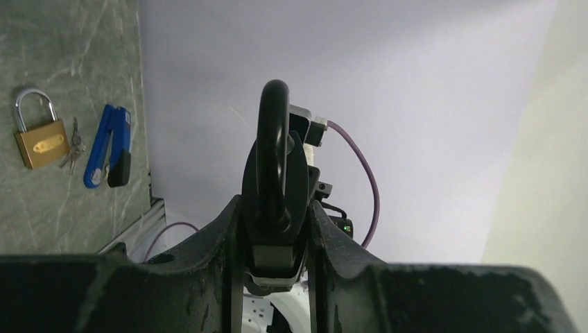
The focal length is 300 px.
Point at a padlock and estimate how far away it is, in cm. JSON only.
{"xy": [44, 145], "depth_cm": 39.8}
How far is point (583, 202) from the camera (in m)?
0.825
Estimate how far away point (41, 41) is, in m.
0.401
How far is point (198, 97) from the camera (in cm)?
70.8
